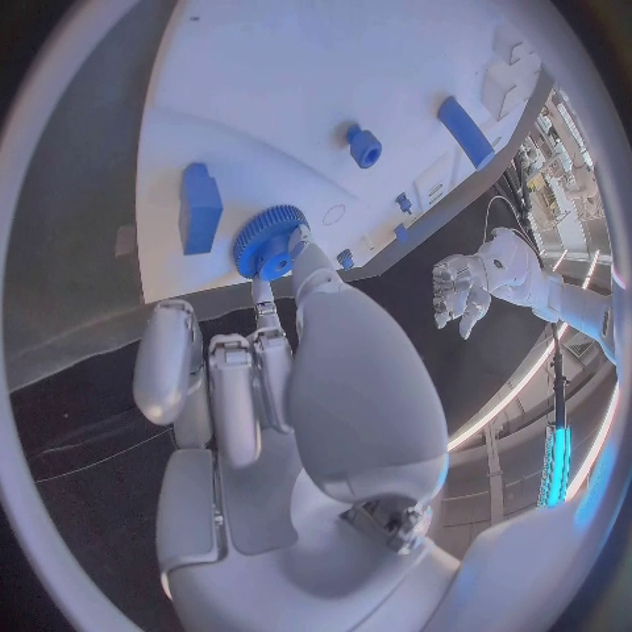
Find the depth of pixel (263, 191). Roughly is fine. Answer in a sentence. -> Along the camera's viewing axis, pixel (263, 191) is 89 millimetres out.
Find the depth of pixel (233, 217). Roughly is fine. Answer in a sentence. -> Along the camera's viewing axis, pixel (233, 217) is 93 millimetres out.
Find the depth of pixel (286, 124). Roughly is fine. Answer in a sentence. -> Along the camera's viewing axis, pixel (286, 124) is 51 millimetres out.
